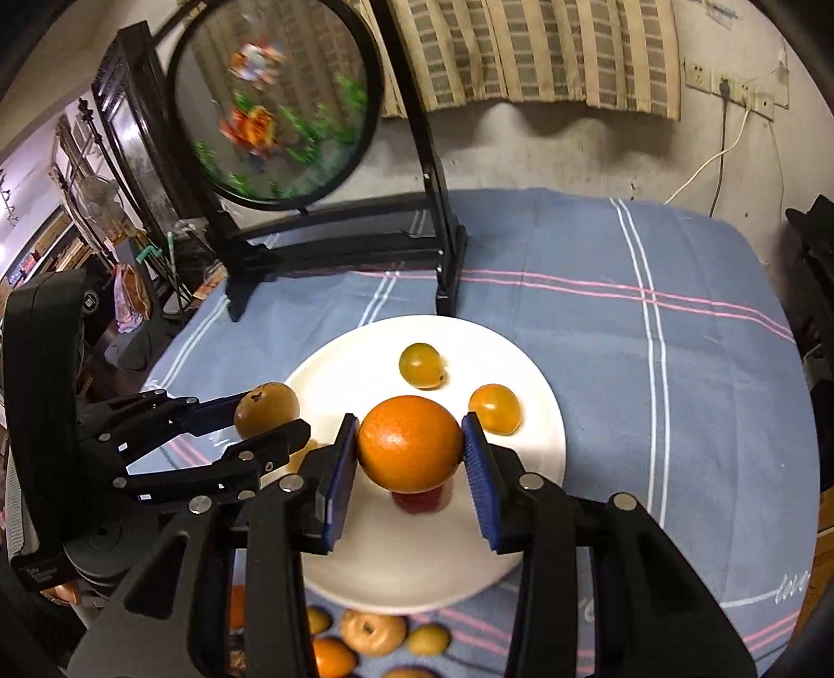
Width-wise, the orange fruit @ x=409, y=436 comes in at 3.6 centimetres.
Depth-wise, of the plate @ x=392, y=561 and the orange fruit @ x=409, y=436, the nearer is the orange fruit.
